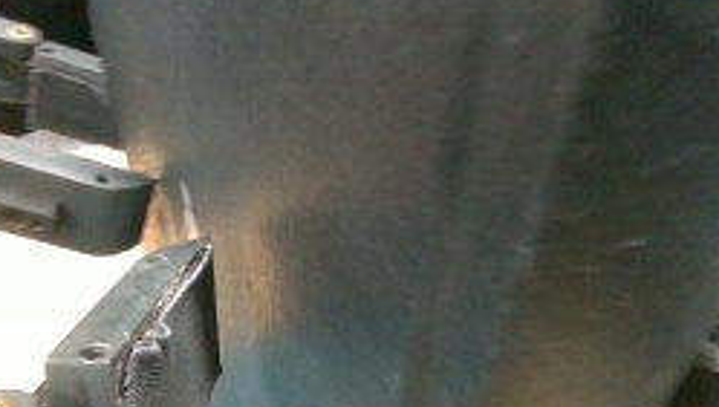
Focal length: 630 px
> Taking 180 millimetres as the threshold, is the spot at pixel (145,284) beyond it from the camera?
no
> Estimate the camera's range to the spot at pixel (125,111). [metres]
0.164 metres
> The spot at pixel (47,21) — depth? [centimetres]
121.9 centimetres
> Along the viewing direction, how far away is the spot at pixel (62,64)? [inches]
6.7 inches
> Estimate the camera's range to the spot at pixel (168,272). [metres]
0.082 metres
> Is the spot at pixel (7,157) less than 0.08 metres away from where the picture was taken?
no
